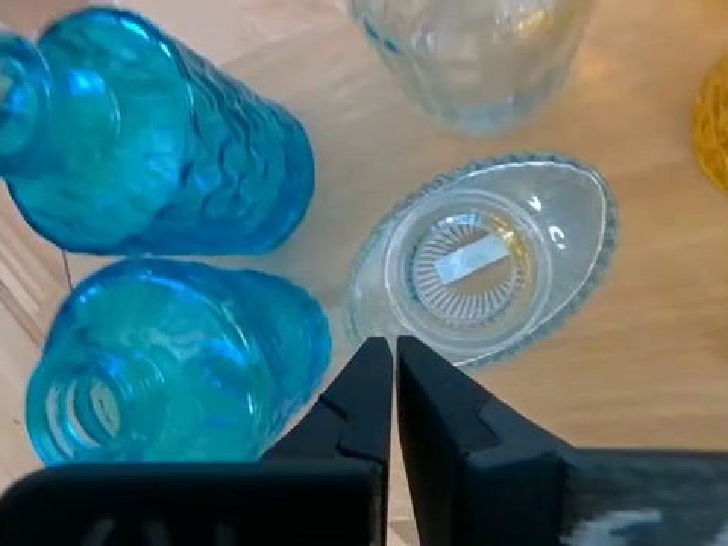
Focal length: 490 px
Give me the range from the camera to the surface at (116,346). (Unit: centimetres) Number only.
11.4
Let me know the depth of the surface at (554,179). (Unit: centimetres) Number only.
16.7
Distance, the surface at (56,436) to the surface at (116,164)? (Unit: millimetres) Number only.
65
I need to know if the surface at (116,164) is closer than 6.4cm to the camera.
nope
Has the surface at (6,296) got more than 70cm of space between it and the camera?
nope
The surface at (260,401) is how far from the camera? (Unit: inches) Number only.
4.7
